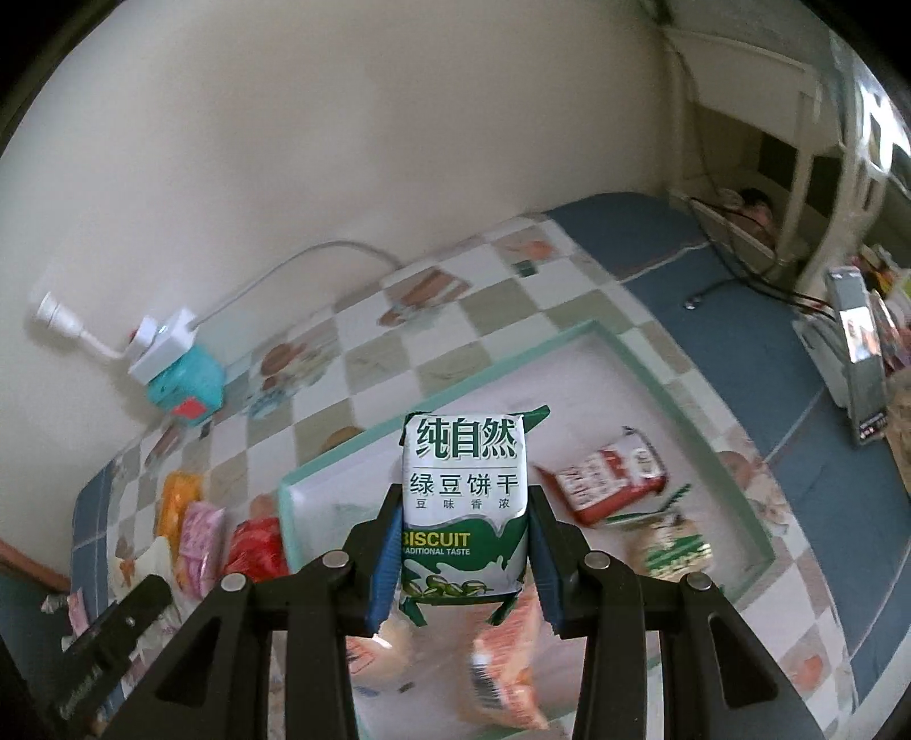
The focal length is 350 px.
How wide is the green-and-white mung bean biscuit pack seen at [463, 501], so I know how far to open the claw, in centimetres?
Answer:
I'd say 3.8 centimetres.
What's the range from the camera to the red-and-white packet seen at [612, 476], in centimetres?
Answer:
That's 19.9 centimetres.
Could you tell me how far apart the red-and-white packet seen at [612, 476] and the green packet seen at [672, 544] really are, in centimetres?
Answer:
Just about 6.0 centimetres.
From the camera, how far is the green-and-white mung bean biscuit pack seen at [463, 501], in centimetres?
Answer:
It's 10.5 centimetres away.
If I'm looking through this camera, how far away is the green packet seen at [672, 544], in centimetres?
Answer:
It's 17.0 centimetres away.
